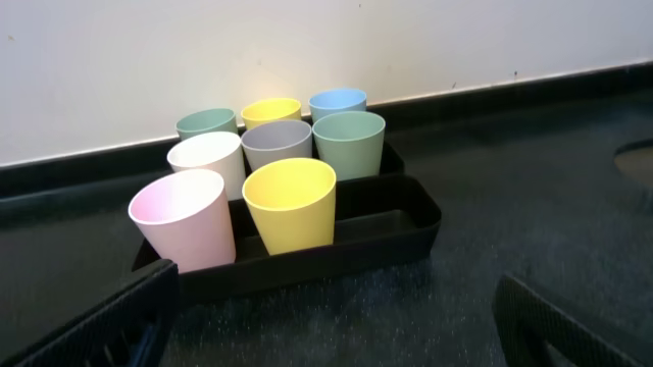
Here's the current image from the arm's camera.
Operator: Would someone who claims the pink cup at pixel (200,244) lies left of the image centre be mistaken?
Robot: No
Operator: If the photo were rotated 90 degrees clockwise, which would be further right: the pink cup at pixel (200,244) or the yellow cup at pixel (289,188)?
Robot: The yellow cup
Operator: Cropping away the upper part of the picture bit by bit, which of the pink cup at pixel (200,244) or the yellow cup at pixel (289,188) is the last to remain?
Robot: The pink cup
